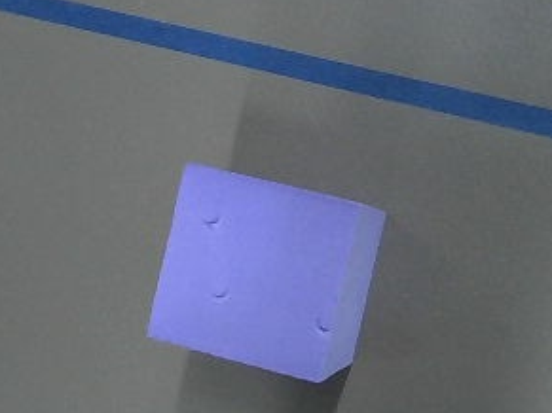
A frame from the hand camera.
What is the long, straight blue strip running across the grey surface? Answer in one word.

Tape

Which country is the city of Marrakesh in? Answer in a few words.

Morocco

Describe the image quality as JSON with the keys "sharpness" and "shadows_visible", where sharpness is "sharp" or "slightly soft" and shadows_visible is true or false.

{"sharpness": "slightly soft", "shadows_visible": true}

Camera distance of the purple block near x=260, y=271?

0.284 metres

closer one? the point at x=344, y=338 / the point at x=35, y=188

the point at x=344, y=338

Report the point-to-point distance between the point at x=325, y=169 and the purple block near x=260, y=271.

0.072 metres

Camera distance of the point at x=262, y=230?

0.285 metres

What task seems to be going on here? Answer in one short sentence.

The camera is looking down at a block on a grey surface, perhaps to pick it up, though no grasp is visible.

